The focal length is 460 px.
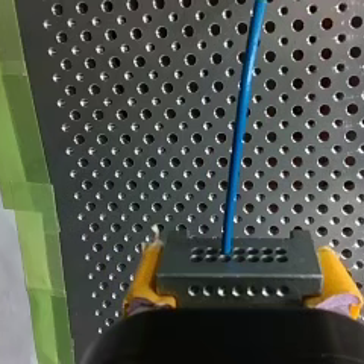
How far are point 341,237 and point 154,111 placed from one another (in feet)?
0.603

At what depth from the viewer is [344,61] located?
0.321 metres

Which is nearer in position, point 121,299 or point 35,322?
point 121,299

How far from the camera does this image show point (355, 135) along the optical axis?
1.107ft

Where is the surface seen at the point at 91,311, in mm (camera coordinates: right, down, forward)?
(-87, 125, 451)

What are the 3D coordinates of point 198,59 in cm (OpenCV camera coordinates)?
(1.2, -9.2, 34.7)

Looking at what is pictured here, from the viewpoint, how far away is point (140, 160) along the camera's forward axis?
386 mm

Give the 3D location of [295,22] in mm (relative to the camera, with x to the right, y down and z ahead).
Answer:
(80, -114, 323)

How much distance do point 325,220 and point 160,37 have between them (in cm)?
19.3

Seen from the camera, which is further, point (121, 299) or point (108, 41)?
point (121, 299)

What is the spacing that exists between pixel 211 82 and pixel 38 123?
15.1 centimetres

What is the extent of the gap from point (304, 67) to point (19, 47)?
22.3cm

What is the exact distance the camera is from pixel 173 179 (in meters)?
0.384

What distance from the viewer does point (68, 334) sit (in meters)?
0.468

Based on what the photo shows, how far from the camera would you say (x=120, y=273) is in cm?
42.8

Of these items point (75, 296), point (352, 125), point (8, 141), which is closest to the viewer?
point (352, 125)

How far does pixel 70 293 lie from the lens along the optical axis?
1.477ft

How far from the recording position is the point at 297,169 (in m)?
0.354

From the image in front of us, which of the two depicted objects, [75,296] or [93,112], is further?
[75,296]

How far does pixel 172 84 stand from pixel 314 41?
11.1cm

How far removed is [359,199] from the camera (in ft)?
1.156

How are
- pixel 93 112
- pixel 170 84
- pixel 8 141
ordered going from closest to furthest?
pixel 170 84
pixel 93 112
pixel 8 141

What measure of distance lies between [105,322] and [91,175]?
0.495 feet
